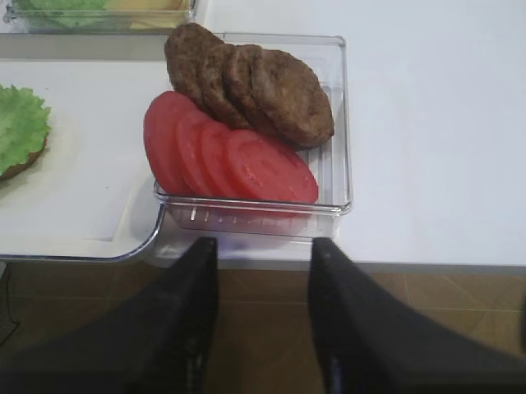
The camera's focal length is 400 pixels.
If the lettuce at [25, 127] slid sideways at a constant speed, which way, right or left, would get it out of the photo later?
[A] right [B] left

[A] right

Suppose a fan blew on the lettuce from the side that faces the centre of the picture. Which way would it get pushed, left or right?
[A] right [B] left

[B] left

